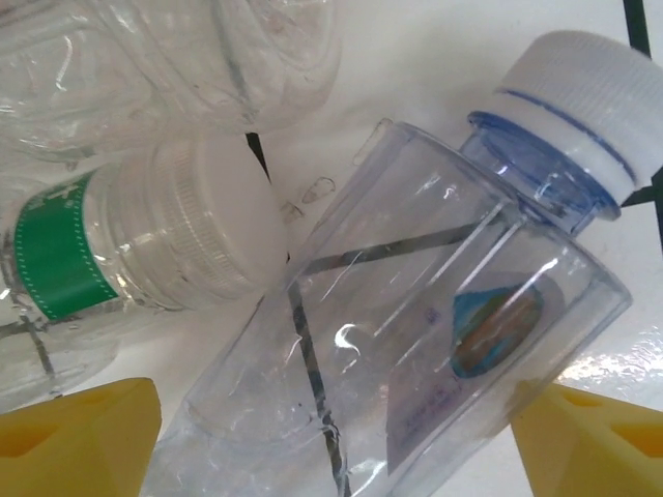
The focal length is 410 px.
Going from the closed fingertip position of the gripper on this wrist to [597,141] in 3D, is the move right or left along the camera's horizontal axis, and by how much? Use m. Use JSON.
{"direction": "right", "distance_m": 0.042}

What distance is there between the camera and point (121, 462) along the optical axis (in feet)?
0.259

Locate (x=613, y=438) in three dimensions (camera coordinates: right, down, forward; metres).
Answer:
(0.046, 0.030, 0.066)

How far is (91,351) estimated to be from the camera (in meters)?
0.144

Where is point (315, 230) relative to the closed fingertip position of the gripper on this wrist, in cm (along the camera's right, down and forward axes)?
(-0.5, -4.0, 2.6)

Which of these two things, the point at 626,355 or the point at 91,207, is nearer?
the point at 91,207

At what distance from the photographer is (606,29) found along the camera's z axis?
0.096 m

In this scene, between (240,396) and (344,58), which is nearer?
(344,58)

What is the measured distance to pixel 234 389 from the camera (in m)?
0.133

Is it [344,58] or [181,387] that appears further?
[181,387]

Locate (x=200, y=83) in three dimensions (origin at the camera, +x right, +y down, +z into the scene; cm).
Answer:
(-3.8, -4.9, 12.0)

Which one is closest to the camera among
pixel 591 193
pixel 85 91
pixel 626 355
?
pixel 591 193

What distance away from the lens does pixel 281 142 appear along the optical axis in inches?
4.63

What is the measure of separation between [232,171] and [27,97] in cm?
9.7

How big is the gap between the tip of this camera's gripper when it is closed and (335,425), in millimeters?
40

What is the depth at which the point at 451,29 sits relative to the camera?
0.339 feet

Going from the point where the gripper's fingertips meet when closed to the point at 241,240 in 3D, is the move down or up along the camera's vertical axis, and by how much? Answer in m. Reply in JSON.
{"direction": "up", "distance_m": 0.036}

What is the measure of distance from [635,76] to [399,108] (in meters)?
0.055

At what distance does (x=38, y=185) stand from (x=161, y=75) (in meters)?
0.059

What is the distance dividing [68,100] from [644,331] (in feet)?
0.592

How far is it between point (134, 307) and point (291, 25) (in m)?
0.084

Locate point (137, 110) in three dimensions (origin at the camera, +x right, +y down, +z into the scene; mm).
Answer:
(-59, -43, 125)

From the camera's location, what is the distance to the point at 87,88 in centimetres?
12.7

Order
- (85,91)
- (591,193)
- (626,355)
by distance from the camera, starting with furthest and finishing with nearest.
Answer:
(85,91), (626,355), (591,193)

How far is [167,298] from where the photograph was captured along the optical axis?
8.7cm

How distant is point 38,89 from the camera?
0.430 ft

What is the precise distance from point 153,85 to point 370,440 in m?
0.127
